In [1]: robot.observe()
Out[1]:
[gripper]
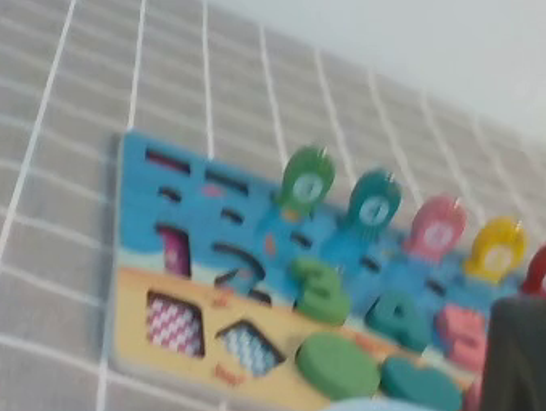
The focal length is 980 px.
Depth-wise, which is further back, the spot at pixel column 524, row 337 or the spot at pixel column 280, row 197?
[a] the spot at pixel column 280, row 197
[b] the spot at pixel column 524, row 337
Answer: [a]
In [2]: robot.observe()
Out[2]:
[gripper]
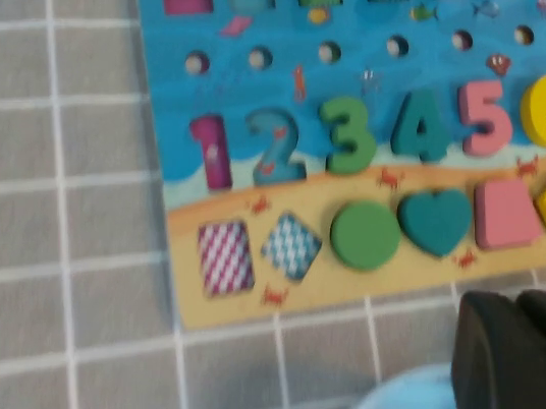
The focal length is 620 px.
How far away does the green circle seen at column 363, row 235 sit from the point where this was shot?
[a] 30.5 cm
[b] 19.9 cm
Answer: [a]
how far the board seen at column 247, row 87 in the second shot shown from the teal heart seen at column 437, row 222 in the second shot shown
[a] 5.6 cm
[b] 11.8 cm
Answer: [b]
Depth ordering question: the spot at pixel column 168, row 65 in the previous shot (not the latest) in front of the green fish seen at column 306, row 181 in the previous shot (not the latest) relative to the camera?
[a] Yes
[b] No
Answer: [b]
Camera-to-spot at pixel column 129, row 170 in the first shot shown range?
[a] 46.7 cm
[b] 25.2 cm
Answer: [a]
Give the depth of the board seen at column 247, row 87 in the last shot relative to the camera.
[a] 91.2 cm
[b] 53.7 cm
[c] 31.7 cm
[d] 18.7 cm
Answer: [c]
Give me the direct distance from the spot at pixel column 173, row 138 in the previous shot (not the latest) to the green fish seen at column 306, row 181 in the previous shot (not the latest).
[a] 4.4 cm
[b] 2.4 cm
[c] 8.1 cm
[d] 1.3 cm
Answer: [c]
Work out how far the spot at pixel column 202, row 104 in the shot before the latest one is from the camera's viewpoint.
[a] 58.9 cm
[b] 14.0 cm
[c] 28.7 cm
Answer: [a]
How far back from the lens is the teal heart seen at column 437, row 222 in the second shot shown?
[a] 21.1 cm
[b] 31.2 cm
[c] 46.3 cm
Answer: [b]
